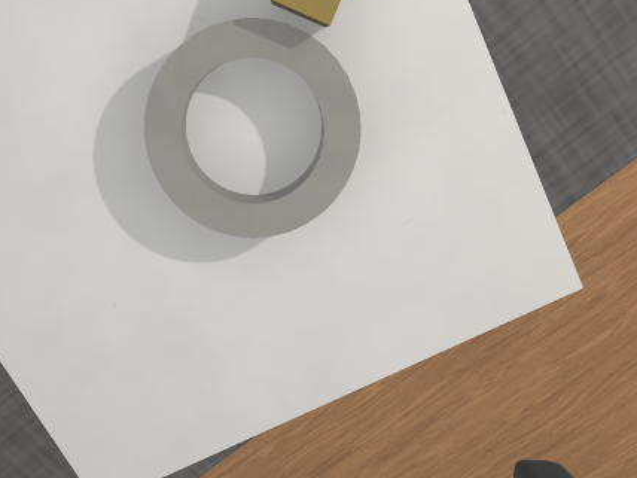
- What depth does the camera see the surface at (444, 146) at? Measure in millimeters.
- Approximately 415mm.
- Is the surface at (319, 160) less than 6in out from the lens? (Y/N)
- N.
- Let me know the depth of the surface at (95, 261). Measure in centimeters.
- 42.0cm from the camera.
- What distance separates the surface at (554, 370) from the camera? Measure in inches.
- I'd say 45.1in.
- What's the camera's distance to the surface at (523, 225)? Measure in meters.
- The depth is 0.430m.
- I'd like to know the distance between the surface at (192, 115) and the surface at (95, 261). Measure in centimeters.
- I get 10.4cm.
